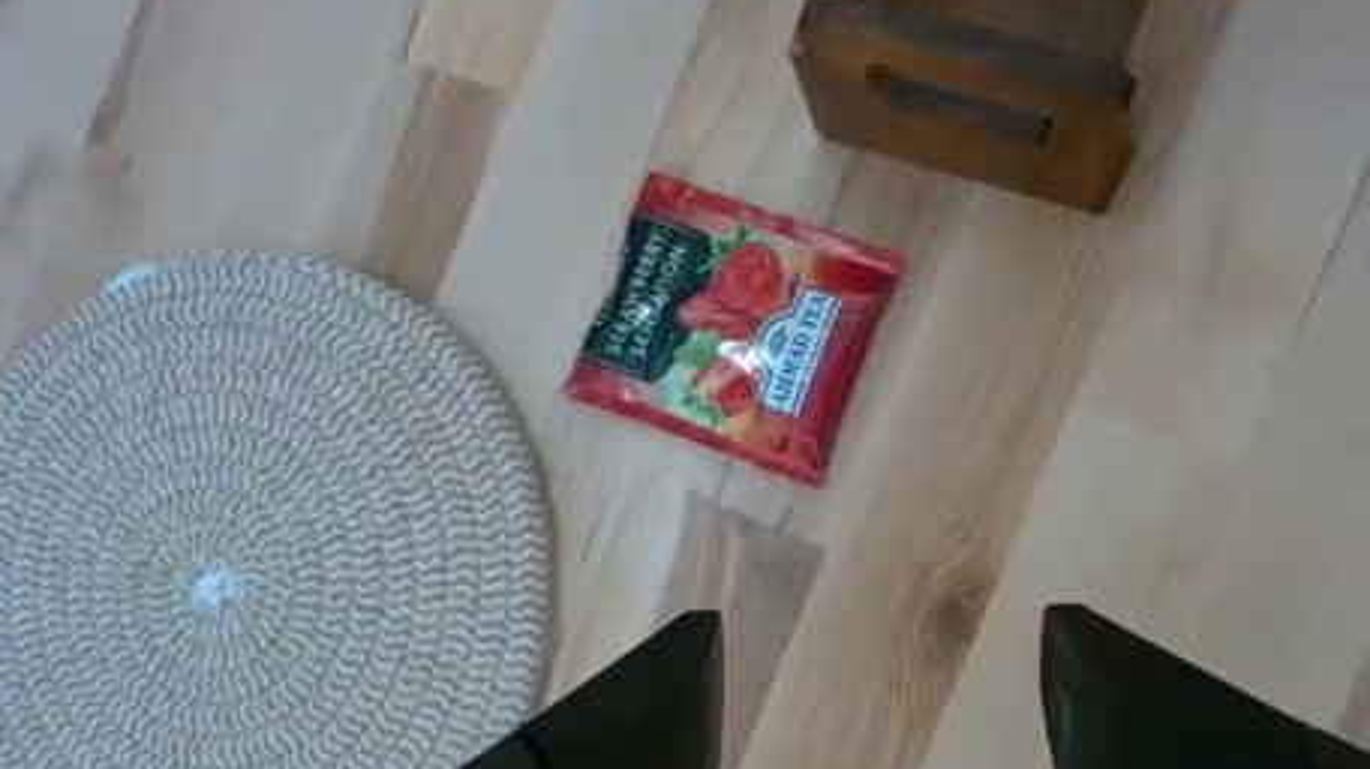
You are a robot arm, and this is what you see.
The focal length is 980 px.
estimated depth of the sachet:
26 cm.
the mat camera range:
27 cm.
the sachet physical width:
7 cm.
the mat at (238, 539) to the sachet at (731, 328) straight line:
15 cm.
